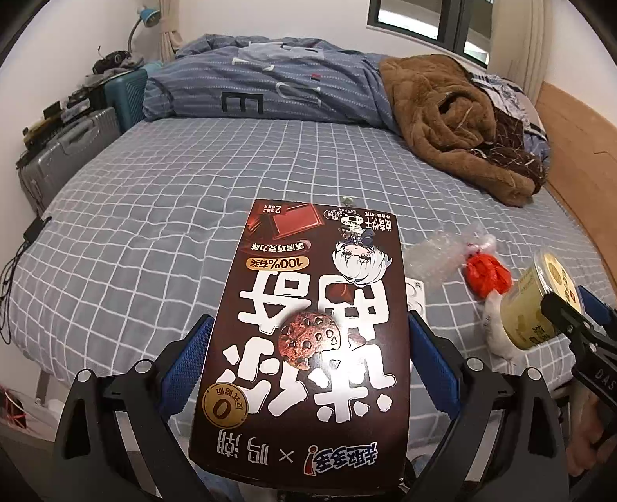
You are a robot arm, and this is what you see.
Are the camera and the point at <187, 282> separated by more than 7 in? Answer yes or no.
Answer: yes
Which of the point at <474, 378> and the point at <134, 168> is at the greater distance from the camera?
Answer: the point at <134, 168>
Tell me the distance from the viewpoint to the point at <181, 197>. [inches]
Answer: ~15.6 in
